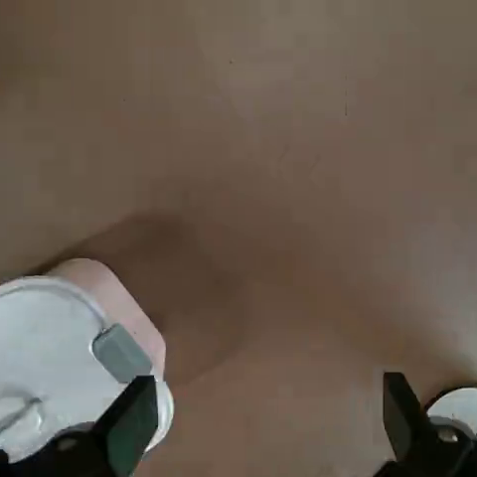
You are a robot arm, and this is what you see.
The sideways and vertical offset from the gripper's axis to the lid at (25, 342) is 9.9 inches left and 2.7 inches down.
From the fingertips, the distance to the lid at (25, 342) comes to 13.1 inches.
